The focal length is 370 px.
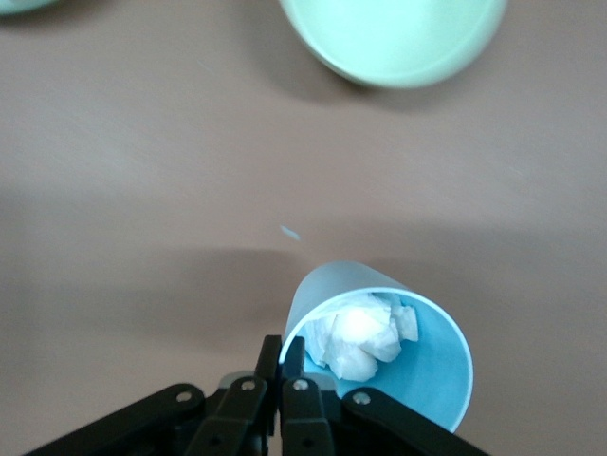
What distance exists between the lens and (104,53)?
0.251 metres

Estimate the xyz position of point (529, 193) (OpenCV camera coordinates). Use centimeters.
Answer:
(17.3, -3.0, 28.3)

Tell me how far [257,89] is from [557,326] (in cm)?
30.1

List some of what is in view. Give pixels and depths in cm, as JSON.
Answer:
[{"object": "cup", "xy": [432, 380], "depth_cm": 15.5}]

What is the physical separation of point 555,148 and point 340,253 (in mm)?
185

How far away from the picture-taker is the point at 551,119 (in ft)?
0.912

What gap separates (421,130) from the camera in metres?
0.272

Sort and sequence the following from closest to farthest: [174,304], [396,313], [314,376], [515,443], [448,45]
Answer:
[314,376], [396,313], [448,45], [174,304], [515,443]

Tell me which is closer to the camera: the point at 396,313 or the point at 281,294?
the point at 396,313

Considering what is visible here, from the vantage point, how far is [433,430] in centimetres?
9.8

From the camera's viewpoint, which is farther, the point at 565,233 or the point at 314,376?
the point at 565,233

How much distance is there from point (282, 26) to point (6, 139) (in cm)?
20.7

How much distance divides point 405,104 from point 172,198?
183 millimetres

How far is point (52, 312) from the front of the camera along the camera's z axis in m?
0.267

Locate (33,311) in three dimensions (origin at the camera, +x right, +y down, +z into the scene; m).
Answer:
(-0.199, 0.058, 0.266)

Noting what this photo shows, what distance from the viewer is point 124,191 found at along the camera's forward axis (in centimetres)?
26.2

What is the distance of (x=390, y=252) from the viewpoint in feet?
0.920

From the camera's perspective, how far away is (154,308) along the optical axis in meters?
0.272
